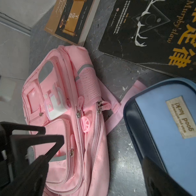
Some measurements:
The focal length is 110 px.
The three-part move needed to put the fingertips on the black book at (182,34) is 5.2 inches right, 3.7 inches up and 4.9 inches forward.
Seen from the wrist camera, the bag at (66,119) is offset from the fingertips by 2.8 inches left.
The planar move that aligns the end effector with the brown book at (69,18) is 3.0 inches left and 5.6 inches up.
To be level with the brown book at (69,18), the gripper must still advance 14.3 inches.
The arm's lateral step to align the jaws with the case at (190,135) is 4.8 inches right.
